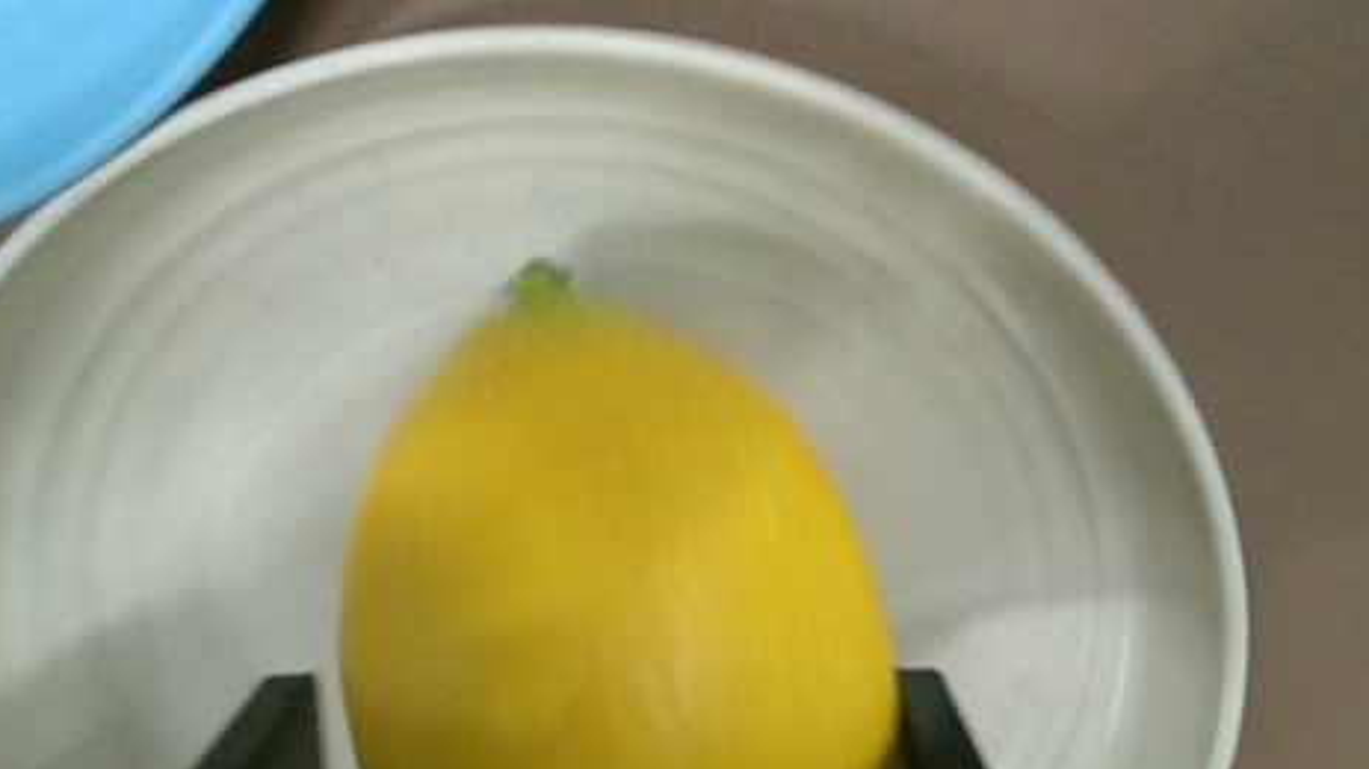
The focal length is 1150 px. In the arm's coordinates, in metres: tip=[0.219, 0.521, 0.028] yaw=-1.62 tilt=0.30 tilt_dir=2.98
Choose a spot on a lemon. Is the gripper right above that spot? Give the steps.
Lemon: at (616, 643)
Going straight down, the gripper lands at: (622, 559)
Error right in the picture ≈ 0.005 m
Error up in the picture ≈ 0.038 m (as if seen from straight overhead; perspective puts the point's pixel below the landing spot)
Picture right, in the arm's axes = (cos(yaw), sin(yaw)) = (cos(-1.62), sin(-1.62)) = (-0.049, -0.999)
Picture up, in the arm's axes = (-sin(yaw), cos(yaw)) = (0.999, -0.049)
Move = error right × picture right + error up × picture up = 0.005 × (-0.049, -0.999) + 0.038 × (0.999, -0.049) = (0.038, -0.007) m
Target = tip + move = (0.219, 0.521) + (0.038, -0.007) = (0.257, 0.514) m
Distance to move = √(0.038² + (-0.007)²) = 0.039 m
Lined up (within 0.02 m)? 0.039 ≥ 0.02, so no
